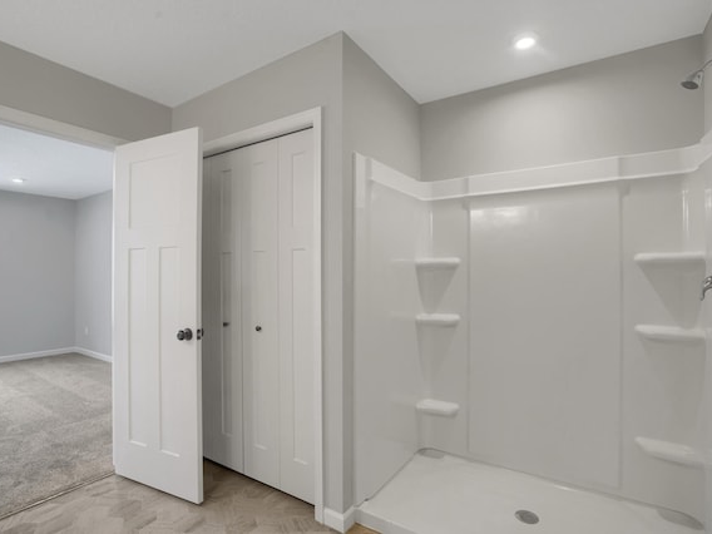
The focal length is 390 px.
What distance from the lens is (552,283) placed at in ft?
7.87

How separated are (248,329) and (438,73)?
1963 millimetres

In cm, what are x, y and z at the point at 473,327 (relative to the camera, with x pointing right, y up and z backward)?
(77, -40, -263)

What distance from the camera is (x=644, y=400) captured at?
2.13 metres

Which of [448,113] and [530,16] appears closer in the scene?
[530,16]

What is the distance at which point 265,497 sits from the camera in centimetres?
225

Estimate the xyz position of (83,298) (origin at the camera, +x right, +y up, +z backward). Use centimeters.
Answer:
(-444, -52, -626)

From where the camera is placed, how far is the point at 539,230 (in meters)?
2.44

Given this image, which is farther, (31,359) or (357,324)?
(31,359)

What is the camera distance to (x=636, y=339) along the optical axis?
216cm

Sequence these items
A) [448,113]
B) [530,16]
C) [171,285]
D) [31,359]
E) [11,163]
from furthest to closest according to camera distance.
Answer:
[31,359], [11,163], [448,113], [171,285], [530,16]

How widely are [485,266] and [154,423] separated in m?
2.27

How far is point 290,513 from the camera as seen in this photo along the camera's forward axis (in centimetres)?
210

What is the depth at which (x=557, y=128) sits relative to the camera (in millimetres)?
2424

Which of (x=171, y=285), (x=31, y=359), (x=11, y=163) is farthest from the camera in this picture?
(x=31, y=359)

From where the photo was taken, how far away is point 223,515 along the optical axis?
206cm

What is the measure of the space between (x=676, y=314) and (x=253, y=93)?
2617 millimetres

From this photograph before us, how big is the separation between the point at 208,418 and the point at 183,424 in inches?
18.6

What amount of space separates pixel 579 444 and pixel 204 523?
210 cm

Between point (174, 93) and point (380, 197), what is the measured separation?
1.60 metres

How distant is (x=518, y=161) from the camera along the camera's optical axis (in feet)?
8.30

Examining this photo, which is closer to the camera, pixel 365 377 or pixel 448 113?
pixel 365 377

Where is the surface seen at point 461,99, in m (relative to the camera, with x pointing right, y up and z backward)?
(0.72, 1.14, -2.71)
